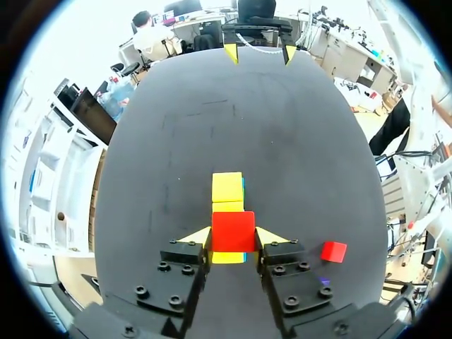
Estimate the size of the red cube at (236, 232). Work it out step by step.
Physical span ≈ 3.2 cm
Opposite edges: (211, 232), (256, 232)
Apparent span = 256 − 211 = 45 px
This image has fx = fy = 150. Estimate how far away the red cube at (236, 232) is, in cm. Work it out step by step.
Distance = focal length × physical span ÷ apparent span = 150 × 3.2 ÷ 45 = 10.7 cm
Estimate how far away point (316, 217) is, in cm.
21.2
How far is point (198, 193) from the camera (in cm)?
24.0
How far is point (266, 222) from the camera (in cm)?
21.7
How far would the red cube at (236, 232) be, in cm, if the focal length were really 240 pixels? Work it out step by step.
Distance = focal length × physical span ÷ apparent span = 240 × 3.2 ÷ 45 = 17.1 cm
